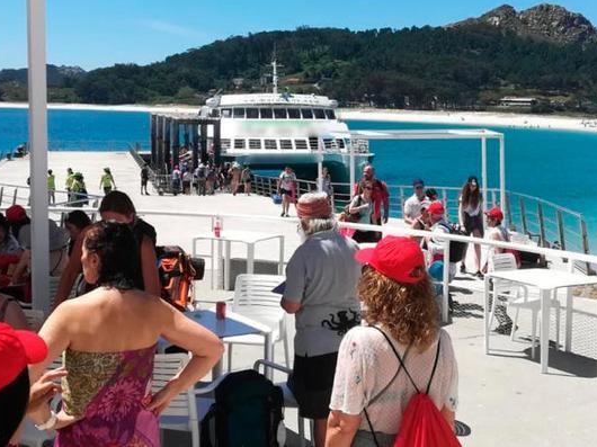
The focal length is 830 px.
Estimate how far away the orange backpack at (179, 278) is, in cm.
500.4
